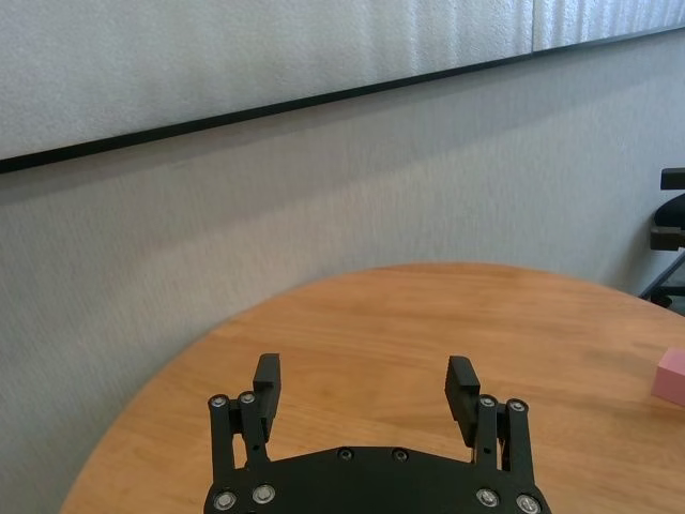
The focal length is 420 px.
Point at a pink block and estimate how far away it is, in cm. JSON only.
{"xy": [669, 382], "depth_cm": 32.8}
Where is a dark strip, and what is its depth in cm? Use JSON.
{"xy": [17, 163], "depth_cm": 35.1}
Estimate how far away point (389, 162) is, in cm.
65.8
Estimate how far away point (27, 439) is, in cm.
44.6
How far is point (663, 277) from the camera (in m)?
1.76
